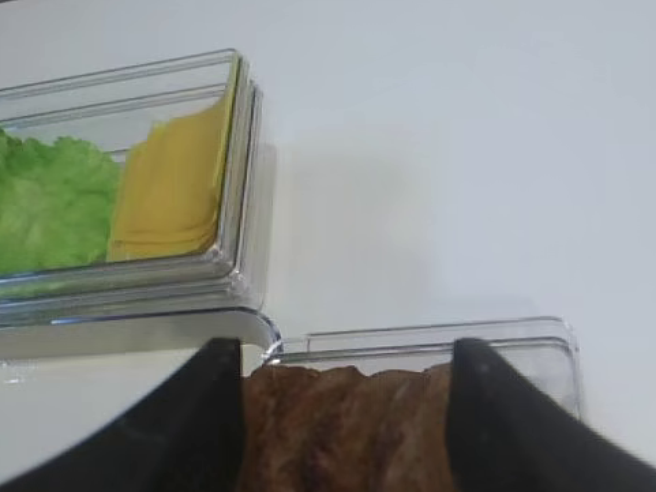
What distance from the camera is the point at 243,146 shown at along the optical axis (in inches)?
13.94

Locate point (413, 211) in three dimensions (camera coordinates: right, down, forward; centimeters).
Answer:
(4.8, -1.9, 37.1)

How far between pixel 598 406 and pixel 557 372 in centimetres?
4.3

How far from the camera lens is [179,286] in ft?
1.082

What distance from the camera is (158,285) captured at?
1.085 ft

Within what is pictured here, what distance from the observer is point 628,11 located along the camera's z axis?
40.6cm

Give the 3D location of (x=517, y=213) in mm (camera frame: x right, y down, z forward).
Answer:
(101, -17, 353)

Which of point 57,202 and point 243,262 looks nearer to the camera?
point 243,262

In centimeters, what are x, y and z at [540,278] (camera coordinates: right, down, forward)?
(10.7, 1.6, 33.1)

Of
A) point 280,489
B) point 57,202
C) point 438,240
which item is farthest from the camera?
point 57,202

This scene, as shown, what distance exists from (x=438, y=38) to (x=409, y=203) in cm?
13.0

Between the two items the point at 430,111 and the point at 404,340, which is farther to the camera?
the point at 430,111

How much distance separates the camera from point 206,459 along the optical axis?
96 millimetres

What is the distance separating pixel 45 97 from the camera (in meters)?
0.415

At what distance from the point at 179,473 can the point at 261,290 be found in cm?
27.8

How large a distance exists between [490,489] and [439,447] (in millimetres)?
166

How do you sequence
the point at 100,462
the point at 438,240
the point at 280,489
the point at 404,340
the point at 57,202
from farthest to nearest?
the point at 57,202 > the point at 438,240 > the point at 404,340 > the point at 280,489 > the point at 100,462

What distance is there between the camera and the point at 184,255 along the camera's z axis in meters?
0.314

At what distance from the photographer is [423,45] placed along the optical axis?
1.433ft

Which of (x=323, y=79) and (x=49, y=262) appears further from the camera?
(x=323, y=79)

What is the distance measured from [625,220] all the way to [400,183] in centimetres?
12.2

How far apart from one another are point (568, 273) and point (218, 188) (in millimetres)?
177

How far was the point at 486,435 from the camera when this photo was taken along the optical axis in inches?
3.71
